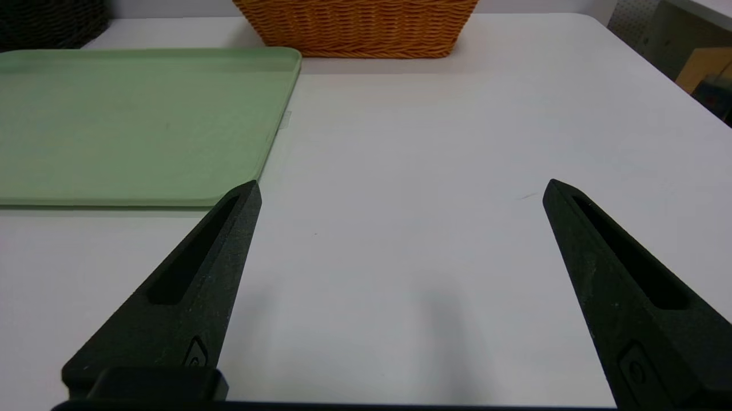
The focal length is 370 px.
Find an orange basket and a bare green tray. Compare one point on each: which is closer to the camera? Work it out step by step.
Orange basket: pixel (364, 29), depth ~ 40.9 cm
Bare green tray: pixel (138, 127), depth ~ 33.4 cm
Comparison: 33.4 < 40.9
Closer to the camera: bare green tray
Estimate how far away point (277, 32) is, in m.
0.422
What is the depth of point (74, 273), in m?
0.223
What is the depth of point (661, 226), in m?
0.242
